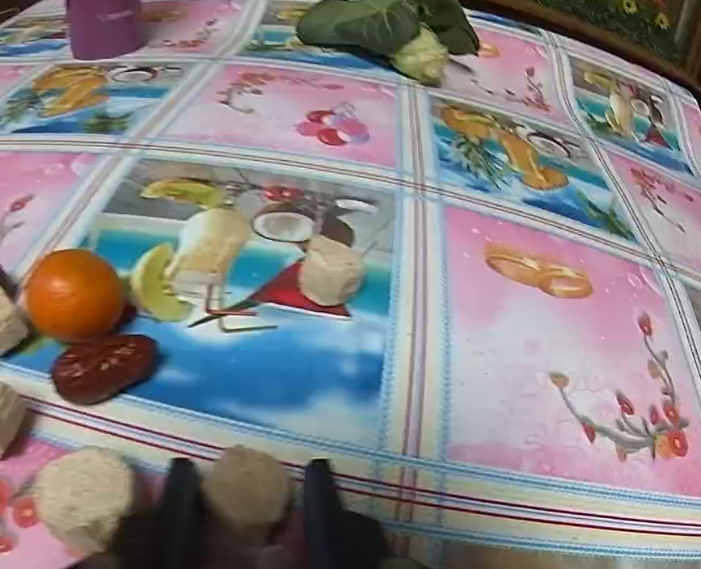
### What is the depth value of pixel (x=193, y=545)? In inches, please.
about 3.5in

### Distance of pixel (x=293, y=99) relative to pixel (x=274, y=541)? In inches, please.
about 10.1in

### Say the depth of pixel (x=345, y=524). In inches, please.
about 3.5in

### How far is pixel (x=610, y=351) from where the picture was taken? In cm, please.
about 18.3cm

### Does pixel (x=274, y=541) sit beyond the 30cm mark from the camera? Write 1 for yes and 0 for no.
0

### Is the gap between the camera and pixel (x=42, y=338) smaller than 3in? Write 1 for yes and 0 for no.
0

